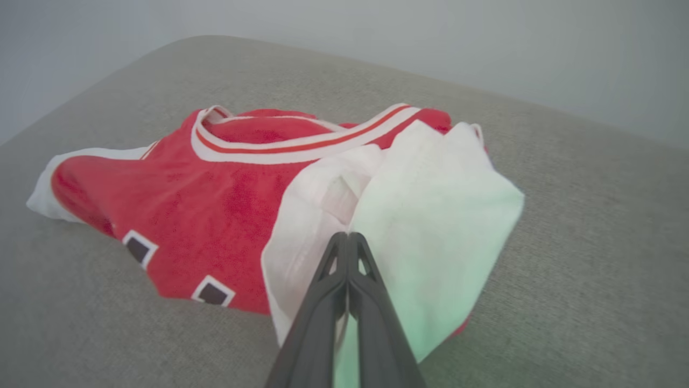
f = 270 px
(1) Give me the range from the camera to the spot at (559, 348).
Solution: approx. 12.8 cm
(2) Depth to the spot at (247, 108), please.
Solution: approx. 28.1 cm
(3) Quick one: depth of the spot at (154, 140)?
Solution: approx. 26.3 cm
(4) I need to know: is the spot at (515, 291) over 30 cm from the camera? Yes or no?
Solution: no
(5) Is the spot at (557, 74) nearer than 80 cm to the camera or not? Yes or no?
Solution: yes
